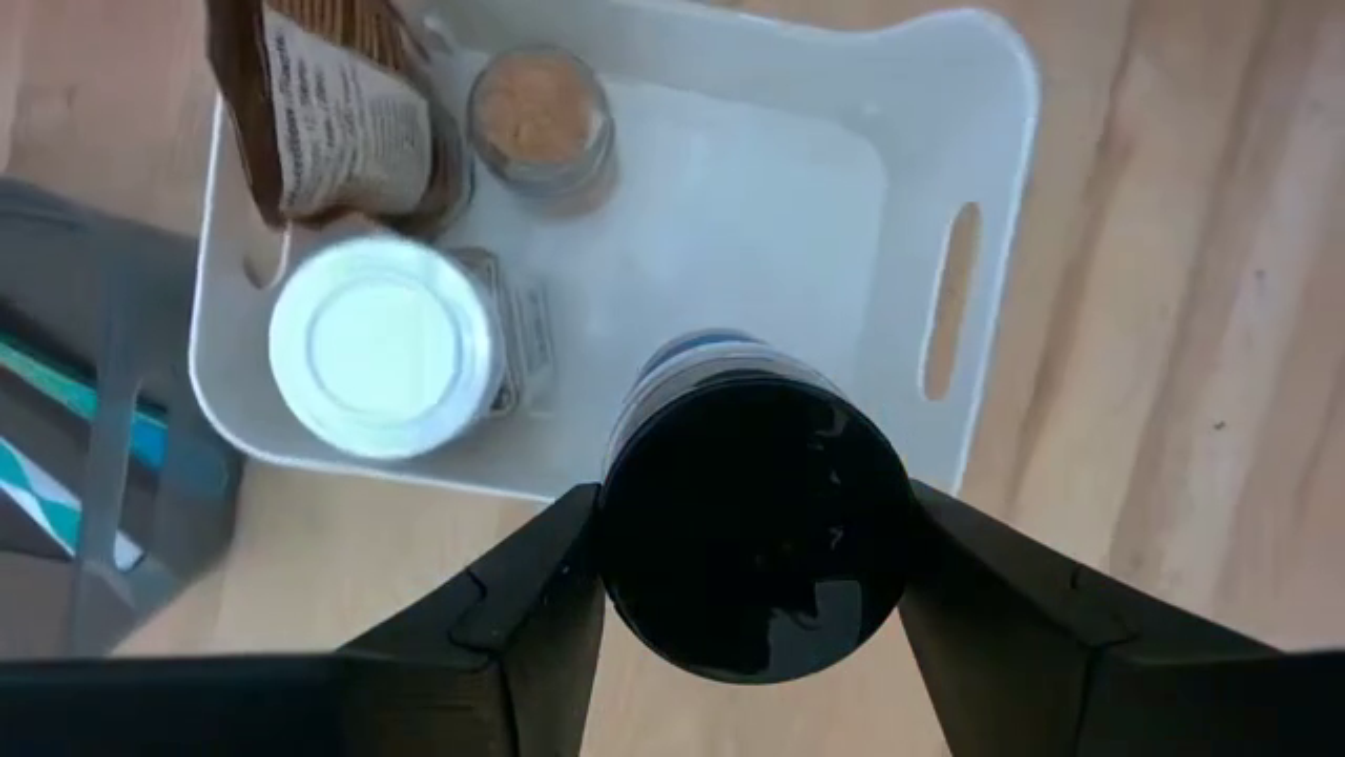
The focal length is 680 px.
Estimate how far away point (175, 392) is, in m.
0.22
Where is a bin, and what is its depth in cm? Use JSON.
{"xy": [841, 190], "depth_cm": 24.6}
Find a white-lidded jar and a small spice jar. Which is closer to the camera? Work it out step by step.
White-lidded jar: pixel (383, 348), depth: about 13.4 cm
Small spice jar: pixel (541, 116), depth: about 17.9 cm
Compare the depths: 13.4 < 17.9
Closer to the camera: white-lidded jar
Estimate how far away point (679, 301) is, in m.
0.24
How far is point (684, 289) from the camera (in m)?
0.24
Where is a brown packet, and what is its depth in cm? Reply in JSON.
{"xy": [316, 106], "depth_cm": 14.3}
